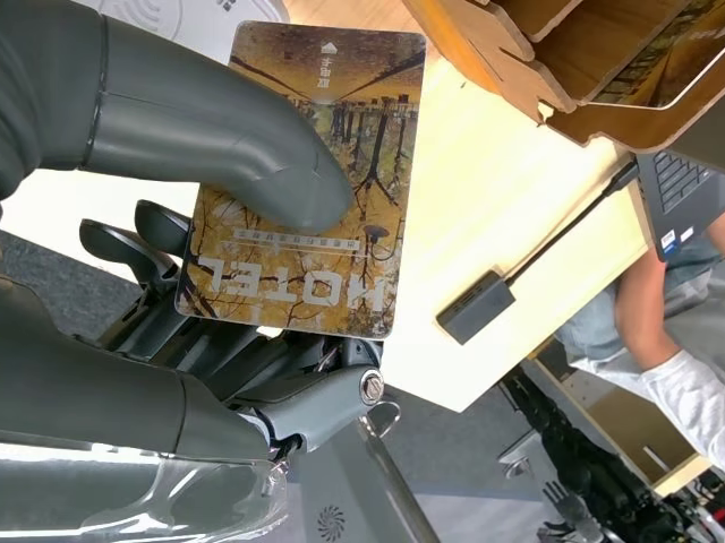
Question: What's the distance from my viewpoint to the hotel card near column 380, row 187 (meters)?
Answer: Depth: 0.12 meters.

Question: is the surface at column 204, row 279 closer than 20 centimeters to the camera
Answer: yes

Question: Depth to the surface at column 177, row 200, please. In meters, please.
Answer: The surface at column 177, row 200 sits about 0.26 meters away.

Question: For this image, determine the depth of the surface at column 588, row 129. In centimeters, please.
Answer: Close to 20 centimeters.

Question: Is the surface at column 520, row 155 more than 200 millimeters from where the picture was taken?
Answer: yes

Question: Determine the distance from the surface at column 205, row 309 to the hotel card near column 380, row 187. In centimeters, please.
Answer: It's about 5 centimeters.

